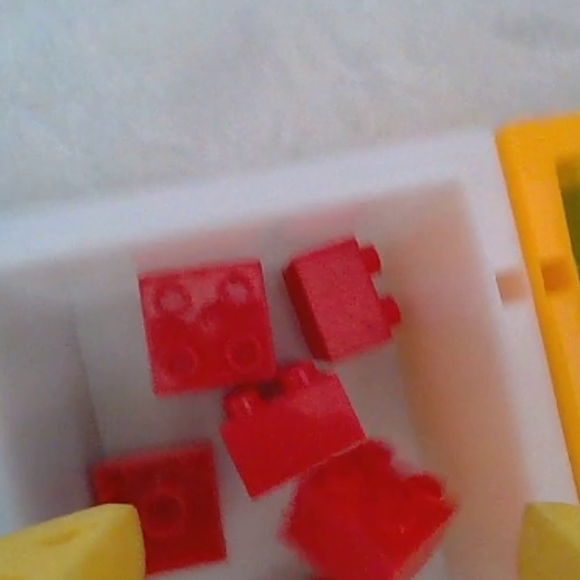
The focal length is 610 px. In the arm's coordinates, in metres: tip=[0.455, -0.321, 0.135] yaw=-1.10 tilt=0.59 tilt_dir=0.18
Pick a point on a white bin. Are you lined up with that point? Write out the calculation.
White bin: at (225, 201)
Going straight down, the gripper lands at: (283, 474)
Offset right in the image ≈ -0.016 m
Offset up in the image ≈ 0.059 m
Image right, in the arm's axes = (cos(yaw), sin(yaw)) = (cos(-1.10), sin(-1.10)) = (0.454, -0.891)
Image up, in the arm's axes = (-sin(yaw), cos(yaw)) = (0.891, 0.454)
Move = offset right × image right + offset up × image up = -0.016 × (0.454, -0.891) + 0.059 × (0.891, 0.454) = (0.045, 0.041) m
Goal = tip + move = (0.455, -0.321) + (0.045, 0.041) = (0.500, -0.280) m
Distance to move = √(0.045² + 0.041²) = 0.061 m
Lined up (within 0.02 m)? 0.061 ≥ 0.02, so no
